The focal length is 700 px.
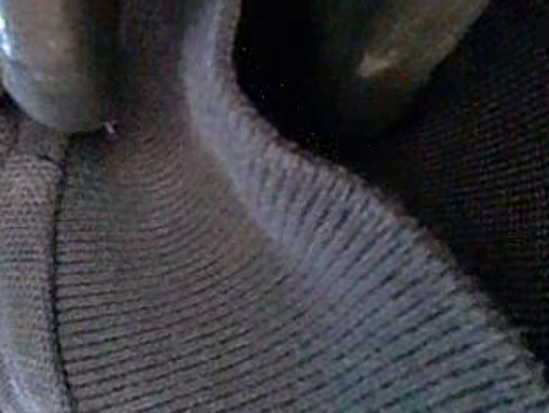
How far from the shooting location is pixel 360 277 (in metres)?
0.07

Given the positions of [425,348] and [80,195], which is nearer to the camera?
[425,348]

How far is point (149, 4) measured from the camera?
0.270 ft

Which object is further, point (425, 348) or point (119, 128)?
point (119, 128)

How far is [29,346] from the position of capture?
0.277 feet

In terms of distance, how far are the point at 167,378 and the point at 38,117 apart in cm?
3.6

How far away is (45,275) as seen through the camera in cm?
8.4

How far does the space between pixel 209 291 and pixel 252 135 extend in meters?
0.02

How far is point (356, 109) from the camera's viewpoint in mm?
79

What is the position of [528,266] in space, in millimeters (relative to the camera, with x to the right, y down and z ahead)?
(25, 6, 75)

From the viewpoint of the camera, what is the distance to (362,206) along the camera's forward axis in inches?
2.67

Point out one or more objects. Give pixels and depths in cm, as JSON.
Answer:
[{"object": "navy fabric", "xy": [215, 323], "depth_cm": 7.8}]

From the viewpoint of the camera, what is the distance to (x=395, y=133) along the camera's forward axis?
0.276 feet

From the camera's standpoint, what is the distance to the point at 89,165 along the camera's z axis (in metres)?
0.09

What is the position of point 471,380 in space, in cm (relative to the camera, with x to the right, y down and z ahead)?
(1.7, 1.5, 6.6)

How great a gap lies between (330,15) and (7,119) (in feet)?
0.15

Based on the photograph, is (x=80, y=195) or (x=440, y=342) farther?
(x=80, y=195)
